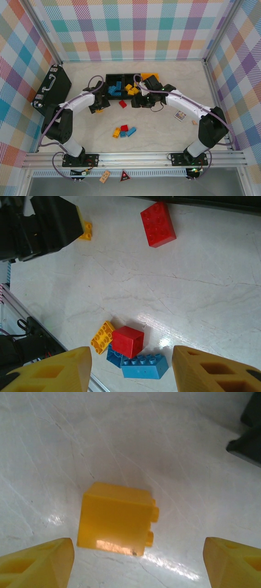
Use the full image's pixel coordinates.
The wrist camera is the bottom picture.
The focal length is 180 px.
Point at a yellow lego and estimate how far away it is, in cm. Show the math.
Pixel: (116, 519)
Opposite edges: (81, 513), (150, 524)
Size in the image = √((150 − 81)² + (524 − 513)²) = 70 px
True size ≈ 3.8 cm
Depth = focal length × true size ÷ size in the image = 180 × 3.8 ÷ 70 = 9.8 cm
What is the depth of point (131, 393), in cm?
11.4
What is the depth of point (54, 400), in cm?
11.4
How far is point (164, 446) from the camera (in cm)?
12.1
